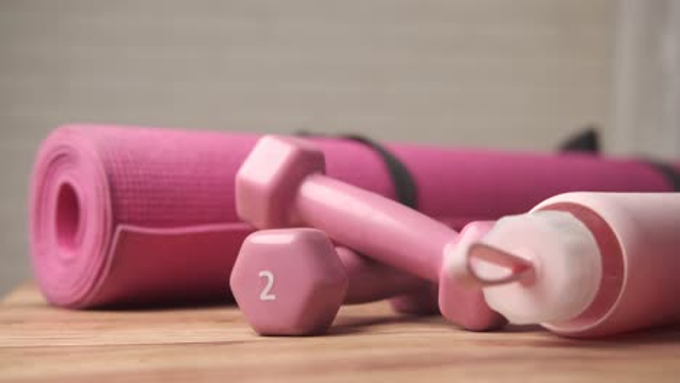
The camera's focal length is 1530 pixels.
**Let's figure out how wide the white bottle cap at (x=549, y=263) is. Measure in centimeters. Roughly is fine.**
6 centimeters

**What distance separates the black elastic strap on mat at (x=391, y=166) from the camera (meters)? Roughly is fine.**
1.13 meters

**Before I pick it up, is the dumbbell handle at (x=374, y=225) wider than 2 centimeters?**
yes

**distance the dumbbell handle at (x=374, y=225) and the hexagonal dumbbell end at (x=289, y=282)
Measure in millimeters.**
76 millimeters

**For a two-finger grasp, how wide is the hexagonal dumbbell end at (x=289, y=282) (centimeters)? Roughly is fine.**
6 centimeters

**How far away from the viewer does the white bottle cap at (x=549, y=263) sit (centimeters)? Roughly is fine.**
76 centimeters

